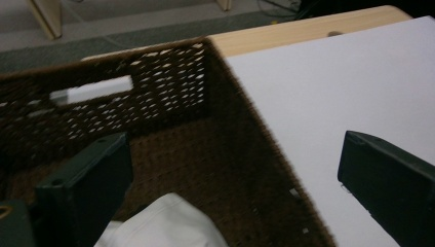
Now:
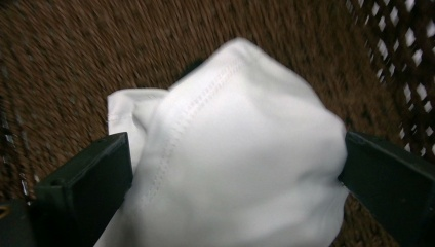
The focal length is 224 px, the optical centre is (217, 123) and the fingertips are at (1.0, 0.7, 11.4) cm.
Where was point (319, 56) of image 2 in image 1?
[219, 200]
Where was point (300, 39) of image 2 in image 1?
[208, 191]
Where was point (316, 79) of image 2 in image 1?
[217, 215]
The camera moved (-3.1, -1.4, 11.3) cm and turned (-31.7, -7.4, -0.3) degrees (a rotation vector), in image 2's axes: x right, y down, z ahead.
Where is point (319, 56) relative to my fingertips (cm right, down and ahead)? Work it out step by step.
Same point in image 1: (219, 200)
Lens distortion: small
With the camera's turn undone = (219, 200) rotated by (31.7, 7.4, 0.3) degrees = (248, 72)
Parallax in x = 248 - 319 = -71 px
Pixels from centre = 248 - 217 = 31 px
Depth = (focal length × move right - pixels from centre × move ahead) / parallax = (224 × (-3.1) - 31 × 11.3) / (-71) = (-694.4 - 350.3) / (-71) = -1044.7 / (-71) = 14.7 cm
Right of the camera = (x - centre x) × depth / focal length = (319 - 217) × 14.7 / 224 = 6.7 cm
Down from the camera = (y - centre y) × depth / focal length = (56 - 123) × 14.7 / 224 = -4.4 cm
From the fingertips = (right, down, depth) - fingertips = (6.7, -4.4, 14.7) - (1.0, 0.7, 11.4) = (5.7, -5.1, 3.3) cm
Between the fingers? no
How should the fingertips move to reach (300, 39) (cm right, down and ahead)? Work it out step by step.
Same point in image 1: (208, 191)
Lens distortion: small
With the camera's turn undone = (208, 191) rotated by (31.7, 7.4, 0.3) degrees = (238, 64)
Parallax in x = 238 - 300 = -62 px
Pixels from centre = 238 - 217 = 21 px
Depth = (focal length × move right - pixels from centre × move ahead) / parallax = (224 × (-3.1) - 21 × 11.3) / (-62) = (-694.4 - 237.3) / (-62) = -931.7 / (-62) = 15.0 cm
Right of the camera = (x - centre x) × depth / focal length = (300 - 217) × 15.0 / 224 = 5.6 cm
Down from the camera = (y - centre y) × depth / focal length = (39 - 123) × 15.0 / 224 = -5.6 cm
From the fingertips = (right, down, depth) - fingertips = (5.6, -5.6, 15.0) - (1.0, 0.7, 11.4) = (4.6, -6.3, 3.6) cm
Between the fingers? no
